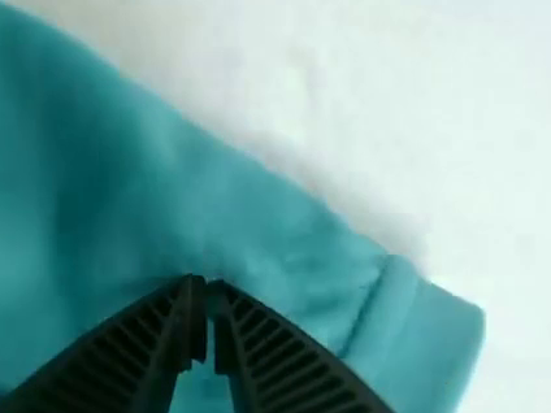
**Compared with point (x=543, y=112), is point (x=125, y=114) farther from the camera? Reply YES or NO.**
NO

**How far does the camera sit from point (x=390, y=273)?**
About 149 mm.

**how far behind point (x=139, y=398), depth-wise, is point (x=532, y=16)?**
About 69 mm.

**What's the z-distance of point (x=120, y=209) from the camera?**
The camera is 134 mm from point (x=120, y=209).

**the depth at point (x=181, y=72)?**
Looks like 149 mm.

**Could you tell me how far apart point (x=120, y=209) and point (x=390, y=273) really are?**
Close to 69 mm.

